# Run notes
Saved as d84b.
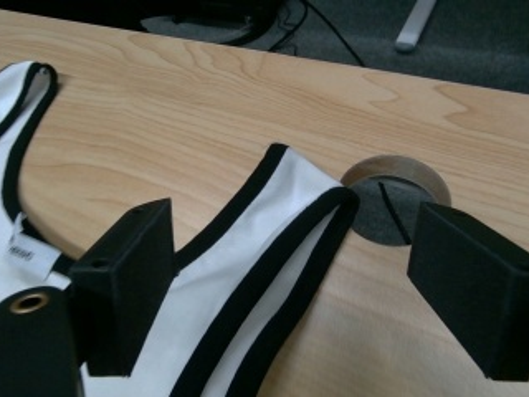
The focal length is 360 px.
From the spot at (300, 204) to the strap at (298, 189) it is 7 millimeters.
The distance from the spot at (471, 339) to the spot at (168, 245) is 75 millimeters.
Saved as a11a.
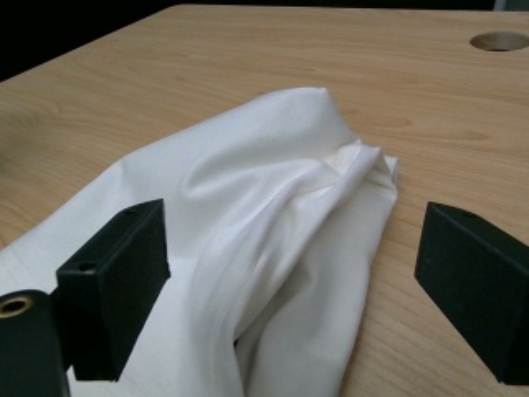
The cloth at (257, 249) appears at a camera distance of 129 millimeters.
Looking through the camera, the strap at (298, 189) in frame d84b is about 170 millimeters away.
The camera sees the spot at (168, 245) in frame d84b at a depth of 96 millimeters.
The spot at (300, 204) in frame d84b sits 168 millimeters from the camera.
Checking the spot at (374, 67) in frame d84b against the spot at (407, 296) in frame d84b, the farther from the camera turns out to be the spot at (374, 67) in frame d84b.
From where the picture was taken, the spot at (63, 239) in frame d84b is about 186 millimeters away.
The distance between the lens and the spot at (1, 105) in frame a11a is 426 millimeters.
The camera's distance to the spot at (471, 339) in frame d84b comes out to 77 millimeters.
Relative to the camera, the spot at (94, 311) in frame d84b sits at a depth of 67 millimeters.
